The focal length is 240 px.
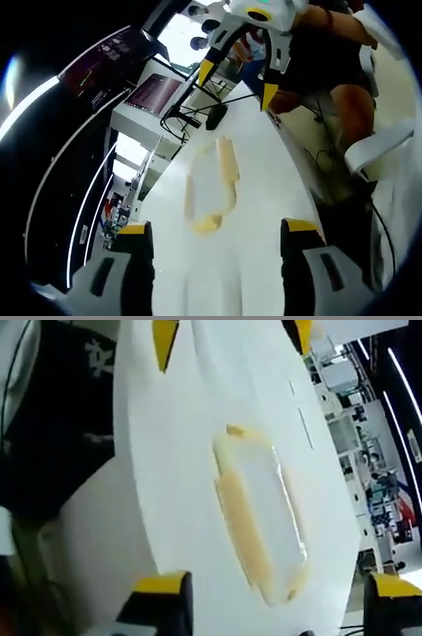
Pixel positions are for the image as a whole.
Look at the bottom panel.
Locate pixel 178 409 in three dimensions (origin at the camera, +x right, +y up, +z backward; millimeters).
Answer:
(-32, 62, -213)

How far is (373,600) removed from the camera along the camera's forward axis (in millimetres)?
69

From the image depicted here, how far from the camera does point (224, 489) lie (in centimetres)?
22.7

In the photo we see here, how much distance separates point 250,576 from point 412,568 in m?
5.66

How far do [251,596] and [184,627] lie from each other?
153 mm

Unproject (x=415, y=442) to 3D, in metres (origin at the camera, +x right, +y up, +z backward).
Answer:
(3.897, 0.722, -3.279)

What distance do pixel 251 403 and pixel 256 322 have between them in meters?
0.40

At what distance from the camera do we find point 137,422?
6.69 inches

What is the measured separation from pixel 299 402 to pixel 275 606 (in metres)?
0.63

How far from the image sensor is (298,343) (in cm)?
18.5

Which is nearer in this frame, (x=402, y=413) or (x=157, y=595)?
(x=157, y=595)

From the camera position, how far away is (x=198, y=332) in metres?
0.28

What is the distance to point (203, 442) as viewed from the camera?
231 mm

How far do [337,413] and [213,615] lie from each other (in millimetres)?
2743

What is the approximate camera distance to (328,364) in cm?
250.8

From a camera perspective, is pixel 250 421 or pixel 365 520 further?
pixel 365 520

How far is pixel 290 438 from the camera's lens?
47.2cm

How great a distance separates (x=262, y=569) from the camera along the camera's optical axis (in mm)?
220

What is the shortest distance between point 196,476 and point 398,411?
16.404 ft

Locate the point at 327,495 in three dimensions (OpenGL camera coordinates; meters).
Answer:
(0.329, -0.053, -0.610)

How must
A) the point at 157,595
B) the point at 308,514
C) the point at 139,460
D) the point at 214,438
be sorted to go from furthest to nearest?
the point at 308,514, the point at 214,438, the point at 139,460, the point at 157,595

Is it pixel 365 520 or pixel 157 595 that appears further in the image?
pixel 365 520

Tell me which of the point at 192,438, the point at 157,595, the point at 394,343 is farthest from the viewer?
the point at 394,343
